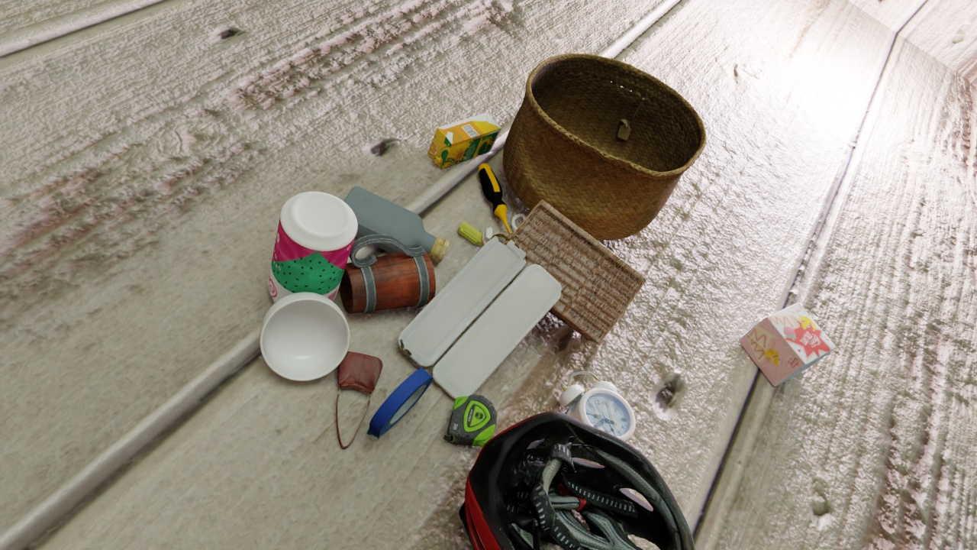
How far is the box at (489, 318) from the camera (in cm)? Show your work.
Opposite edges: (540, 265), (434, 381)
Actual span ~ 20.7 cm
Span in the image = sqrt((540 - 434)**2 + (381 - 265)**2) = 157 px
Focal length ~ 700 px
Depth = focal length * actual span / span in the image = 700 * 20.7 / 157 = 92.3 cm
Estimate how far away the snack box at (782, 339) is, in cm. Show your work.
Opposite edges: (756, 365), (815, 321)
Actual span ~ 11.9 cm
Span in the image = sqrt((815 - 756)**2 + (365 - 321)**2) = 74 px
Depth = focal length * actual span / span in the image = 700 * 11.9 / 74 = 112.6 cm
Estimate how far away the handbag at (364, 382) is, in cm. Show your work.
Opposite edges: (371, 356), (341, 449)
Actual span ~ 11.9 cm
Span in the image = sqrt((371 - 341)**2 + (449 - 356)**2) = 98 px
Depth = focal length * actual span / span in the image = 700 * 11.9 / 98 = 85.0 cm
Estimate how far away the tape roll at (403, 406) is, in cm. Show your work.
Opposite edges: (368, 434), (429, 373)
Actual span ~ 10.3 cm
Span in the image = sqrt((429 - 368)**2 + (434 - 373)**2) = 86 px
Depth = focal length * actual span / span in the image = 700 * 10.3 / 86 = 83.8 cm
